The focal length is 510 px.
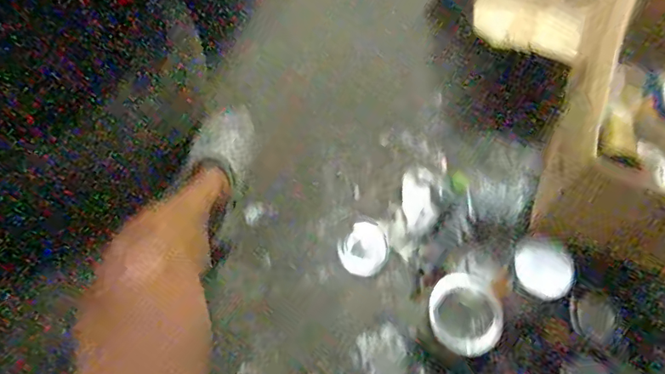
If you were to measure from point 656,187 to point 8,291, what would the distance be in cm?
81.6

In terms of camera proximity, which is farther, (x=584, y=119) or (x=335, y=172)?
(x=335, y=172)

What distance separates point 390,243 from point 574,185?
0.325 metres

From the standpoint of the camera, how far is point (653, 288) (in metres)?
0.756

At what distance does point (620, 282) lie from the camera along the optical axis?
2.544ft

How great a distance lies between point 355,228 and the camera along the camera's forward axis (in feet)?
3.134

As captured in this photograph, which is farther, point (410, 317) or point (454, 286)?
point (410, 317)

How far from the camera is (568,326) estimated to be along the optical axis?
2.592 feet

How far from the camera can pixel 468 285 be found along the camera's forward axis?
754 millimetres

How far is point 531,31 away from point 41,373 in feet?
2.988

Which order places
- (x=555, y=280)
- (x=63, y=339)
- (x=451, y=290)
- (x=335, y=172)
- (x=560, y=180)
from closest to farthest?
(x=63, y=339), (x=555, y=280), (x=451, y=290), (x=560, y=180), (x=335, y=172)

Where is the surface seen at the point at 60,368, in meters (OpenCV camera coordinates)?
(-0.195, 0.130, 0.363)

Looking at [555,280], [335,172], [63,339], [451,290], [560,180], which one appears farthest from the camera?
[335,172]

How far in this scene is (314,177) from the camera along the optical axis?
996 millimetres

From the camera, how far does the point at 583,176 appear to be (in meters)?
0.832

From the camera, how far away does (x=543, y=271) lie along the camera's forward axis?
27.07 inches

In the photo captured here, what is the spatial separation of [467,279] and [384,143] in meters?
0.371

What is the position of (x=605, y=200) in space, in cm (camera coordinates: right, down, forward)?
(43.4, 2.1, 80.7)

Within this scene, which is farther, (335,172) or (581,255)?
(335,172)

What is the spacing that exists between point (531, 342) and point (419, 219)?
0.275 metres

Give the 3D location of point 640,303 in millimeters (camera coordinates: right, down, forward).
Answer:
(462, 175, 759)

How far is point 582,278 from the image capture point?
31.39 inches

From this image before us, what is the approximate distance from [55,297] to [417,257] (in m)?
0.648
